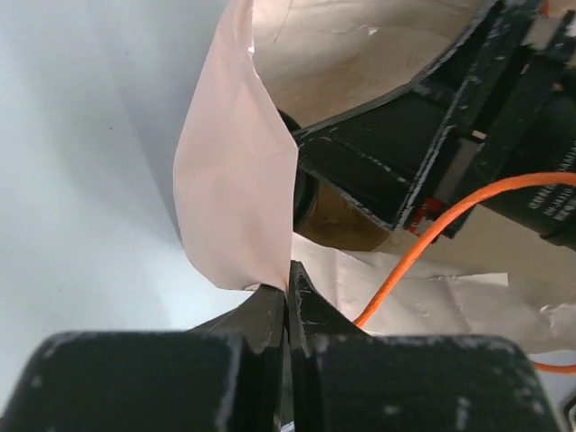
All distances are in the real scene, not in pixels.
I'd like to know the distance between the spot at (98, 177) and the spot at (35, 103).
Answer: 3.1 inches.
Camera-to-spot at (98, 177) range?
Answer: 12.8 inches.
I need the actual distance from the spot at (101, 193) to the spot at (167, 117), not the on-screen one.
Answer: 3.7 inches.
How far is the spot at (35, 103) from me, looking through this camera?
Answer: 12.0 inches.
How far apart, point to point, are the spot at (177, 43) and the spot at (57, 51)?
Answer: 4.0 inches.
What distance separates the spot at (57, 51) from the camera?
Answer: 12.0 inches.
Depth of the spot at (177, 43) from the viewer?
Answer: 13.1 inches.
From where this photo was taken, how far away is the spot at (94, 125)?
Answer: 12.6 inches.
